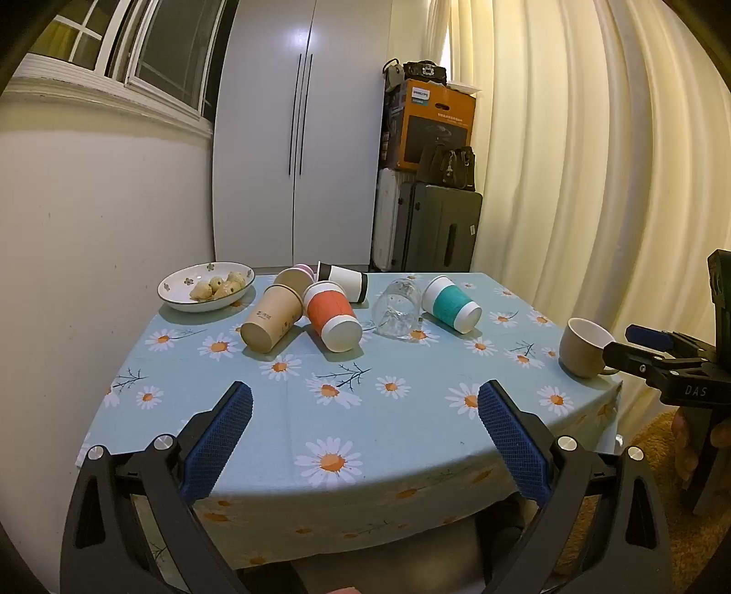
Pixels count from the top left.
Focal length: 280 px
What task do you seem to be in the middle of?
I seem to be gathering or tidying the cups lying on the table.
distance camera the orange-sleeved cup at [331, 315]
37.0 centimeters
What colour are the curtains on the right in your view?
The curtains are cream.
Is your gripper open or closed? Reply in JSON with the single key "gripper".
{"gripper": "open"}
Is the point at [474, 460] at a shallower depth than the tan mug at [586, 347]? Answer yes or no.
yes
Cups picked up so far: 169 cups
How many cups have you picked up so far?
I have picked up 169 cups so far.
What distance separates the teal-sleeved cup at [450, 304] from the brown paper cup at [269, 322]?
28.5 centimeters
